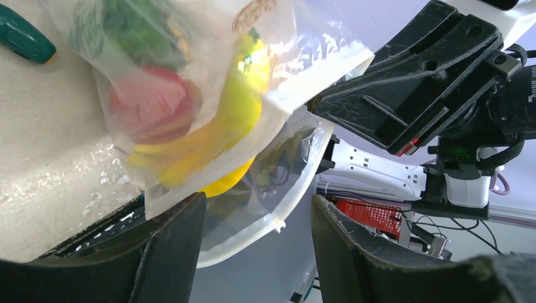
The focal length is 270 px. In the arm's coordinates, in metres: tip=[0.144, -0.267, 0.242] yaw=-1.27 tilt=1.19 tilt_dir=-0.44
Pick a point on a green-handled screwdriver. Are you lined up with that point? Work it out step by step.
Green-handled screwdriver: at (22, 41)
Going straight down, the gripper lands at: (59, 165)
Offset right in the picture ≈ -0.030 m
Offset up in the picture ≈ 0.108 m
Picture right, in the arm's axes = (cos(yaw), sin(yaw)) = (cos(-1.27), sin(-1.27)) = (0.296, -0.955)
Picture up, in the arm's axes = (-sin(yaw), cos(yaw)) = (0.955, 0.296)
Move = offset right × picture right + offset up × picture up = -0.030 × (0.296, -0.955) + 0.108 × (0.955, 0.296) = (0.094, 0.061) m
New position = tip + move = (0.144, -0.267) + (0.094, 0.061) = (0.238, -0.206) m
Length of the move = √(0.094² + 0.061²) = 0.112 m
Lined up (within 0.02 m)? 0.112 ≥ 0.02, so no
